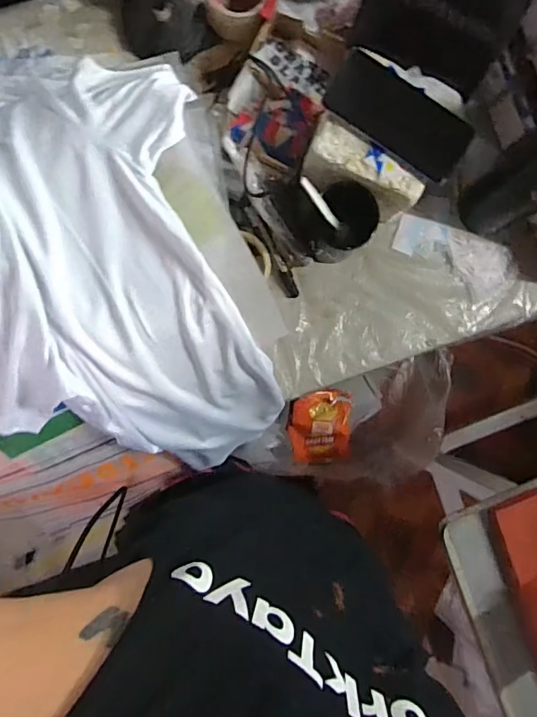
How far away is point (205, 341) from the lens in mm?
459

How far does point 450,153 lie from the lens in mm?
577

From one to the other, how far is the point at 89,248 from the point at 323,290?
1.120 feet

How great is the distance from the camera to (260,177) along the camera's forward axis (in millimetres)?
611

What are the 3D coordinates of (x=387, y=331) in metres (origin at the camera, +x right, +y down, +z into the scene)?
(0.167, -0.038, 0.691)

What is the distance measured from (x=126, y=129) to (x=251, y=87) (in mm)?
250

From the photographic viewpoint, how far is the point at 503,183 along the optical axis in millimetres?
648

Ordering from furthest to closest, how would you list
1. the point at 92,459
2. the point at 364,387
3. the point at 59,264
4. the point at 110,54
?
the point at 364,387, the point at 110,54, the point at 92,459, the point at 59,264

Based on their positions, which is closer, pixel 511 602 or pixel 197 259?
pixel 197 259

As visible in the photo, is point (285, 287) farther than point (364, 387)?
No

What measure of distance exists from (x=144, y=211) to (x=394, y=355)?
15.95 inches

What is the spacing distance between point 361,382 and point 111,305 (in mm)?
669

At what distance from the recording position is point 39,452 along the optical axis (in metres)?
0.507

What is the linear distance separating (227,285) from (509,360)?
1.209 metres

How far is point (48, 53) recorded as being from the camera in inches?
25.66

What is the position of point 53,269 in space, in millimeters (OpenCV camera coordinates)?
(-180, -75, 411)

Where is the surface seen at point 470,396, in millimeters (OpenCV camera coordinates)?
(672, 126, 1639)

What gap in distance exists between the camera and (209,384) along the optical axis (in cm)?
50.4

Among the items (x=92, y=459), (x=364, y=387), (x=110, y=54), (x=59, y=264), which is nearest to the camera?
(x=59, y=264)

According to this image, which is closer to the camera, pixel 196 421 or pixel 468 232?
pixel 196 421

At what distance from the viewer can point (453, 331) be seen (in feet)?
2.288

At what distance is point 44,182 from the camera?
426 millimetres

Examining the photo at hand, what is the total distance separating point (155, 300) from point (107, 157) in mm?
132
